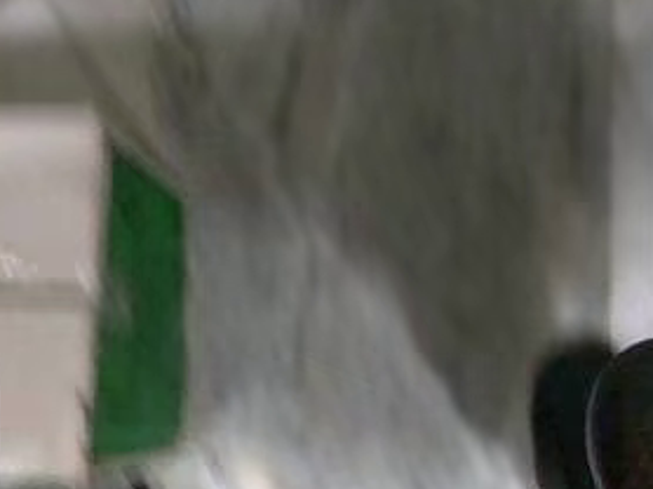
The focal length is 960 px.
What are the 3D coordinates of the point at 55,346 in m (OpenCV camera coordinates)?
(-0.142, 0.054, 0.487)

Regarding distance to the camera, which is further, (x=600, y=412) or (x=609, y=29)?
(x=609, y=29)

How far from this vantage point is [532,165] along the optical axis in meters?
0.664

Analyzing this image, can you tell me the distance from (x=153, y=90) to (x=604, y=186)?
32.1cm

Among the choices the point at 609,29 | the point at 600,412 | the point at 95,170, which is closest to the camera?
the point at 600,412

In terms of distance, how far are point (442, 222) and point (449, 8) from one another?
0.478 ft

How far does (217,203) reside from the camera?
0.682 metres

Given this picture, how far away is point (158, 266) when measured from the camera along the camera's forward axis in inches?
23.71

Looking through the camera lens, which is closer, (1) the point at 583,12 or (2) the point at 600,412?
(2) the point at 600,412

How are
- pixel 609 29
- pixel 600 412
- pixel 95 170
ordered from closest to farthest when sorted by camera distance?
pixel 600 412
pixel 95 170
pixel 609 29

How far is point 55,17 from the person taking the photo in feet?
2.305

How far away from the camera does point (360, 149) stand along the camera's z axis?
67.3 centimetres

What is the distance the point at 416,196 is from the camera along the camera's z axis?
0.669 metres

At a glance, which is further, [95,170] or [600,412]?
[95,170]

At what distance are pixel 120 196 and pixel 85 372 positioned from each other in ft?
0.350

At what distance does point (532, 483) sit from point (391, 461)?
0.096m

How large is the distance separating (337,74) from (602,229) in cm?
20.9

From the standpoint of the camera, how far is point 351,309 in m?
0.668

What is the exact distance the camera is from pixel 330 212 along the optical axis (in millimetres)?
674

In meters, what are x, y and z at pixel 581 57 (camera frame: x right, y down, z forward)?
(0.169, -0.124, 0.665)

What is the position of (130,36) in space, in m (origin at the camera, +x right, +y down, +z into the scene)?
(-0.143, -0.151, 0.695)

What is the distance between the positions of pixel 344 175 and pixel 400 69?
0.268 feet

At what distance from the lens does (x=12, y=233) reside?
49.5 cm
